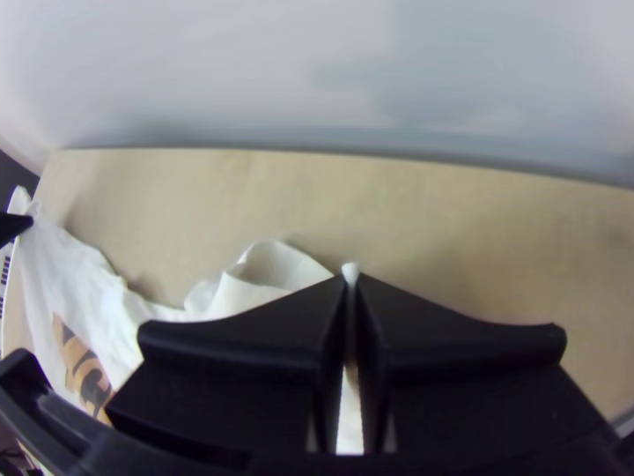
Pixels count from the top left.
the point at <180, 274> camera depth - 22.9 centimetres
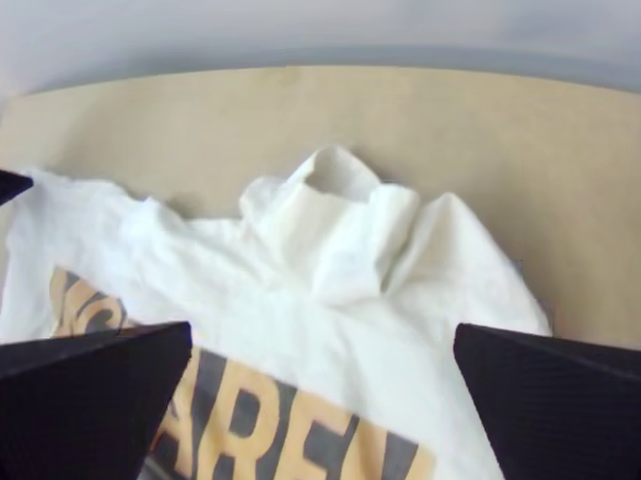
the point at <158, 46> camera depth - 39.7 centimetres
